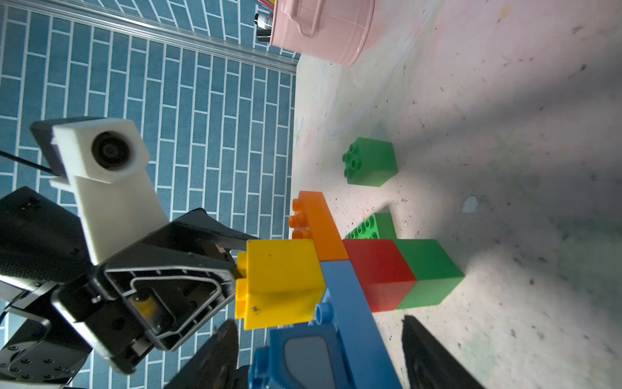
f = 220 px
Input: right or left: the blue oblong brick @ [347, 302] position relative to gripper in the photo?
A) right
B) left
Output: A)
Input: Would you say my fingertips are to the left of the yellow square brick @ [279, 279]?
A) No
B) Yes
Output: A)
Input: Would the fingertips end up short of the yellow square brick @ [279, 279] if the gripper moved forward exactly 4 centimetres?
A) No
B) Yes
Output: A)
